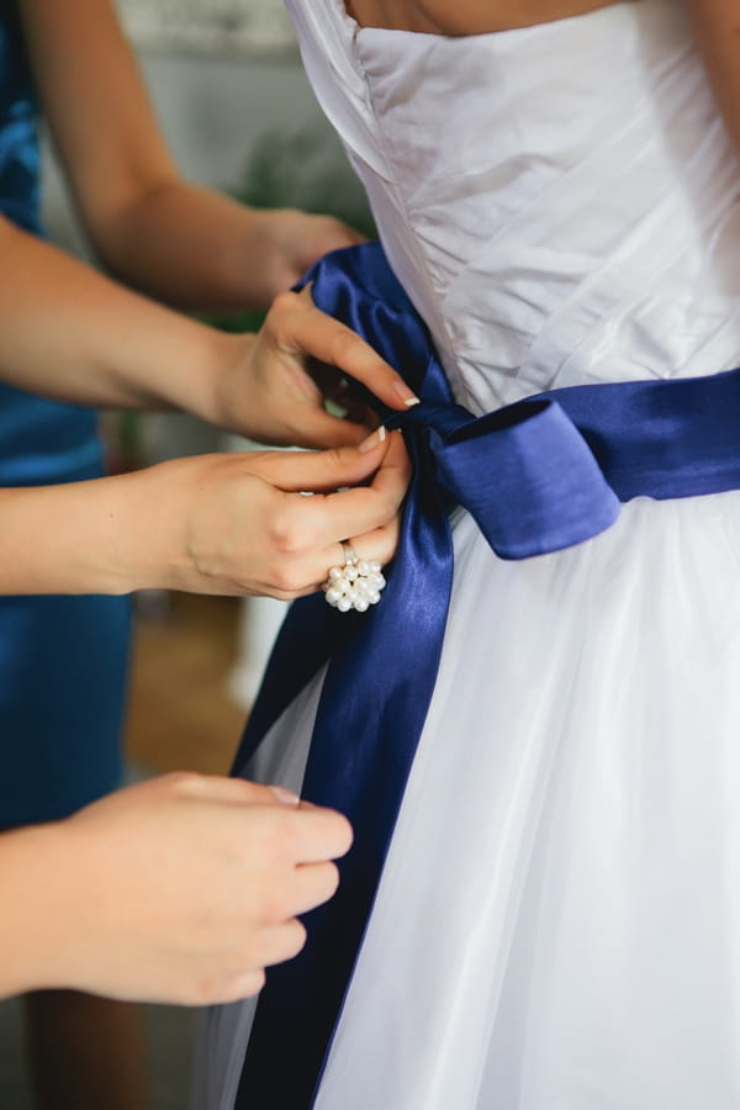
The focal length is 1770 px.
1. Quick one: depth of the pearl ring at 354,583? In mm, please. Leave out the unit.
689
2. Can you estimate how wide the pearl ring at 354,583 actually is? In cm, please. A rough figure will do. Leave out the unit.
2
